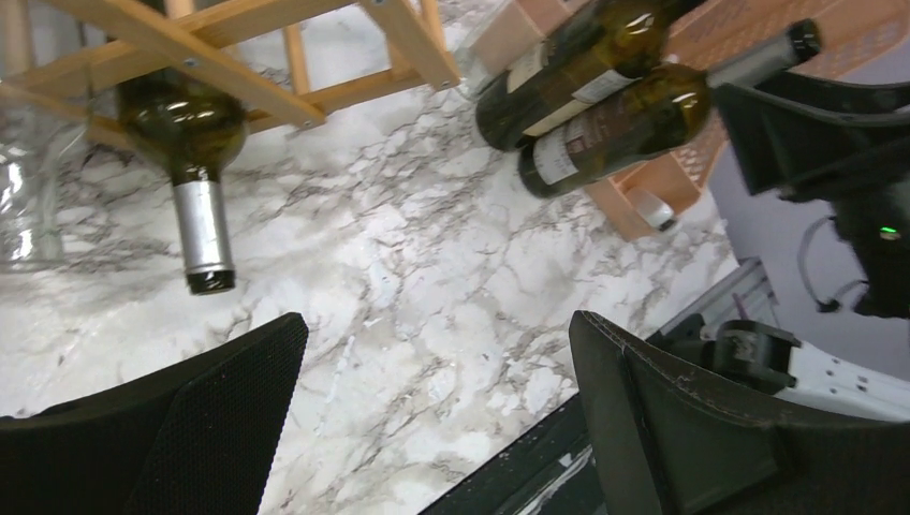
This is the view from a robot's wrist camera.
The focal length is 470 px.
What is the distance that the fingertips are from the dark green bottle near (181, 117)? -> The separation between the fingertips and the dark green bottle near (181, 117) measures 23.0 cm.
For alignment with the wine rack near (178, 40), is a left correction of the hand required? (Y/N) -> Y
Is the wine rack near (178, 40) still farther away than 30 cm along the line the tool tip is pointing? (Y/N) -> N
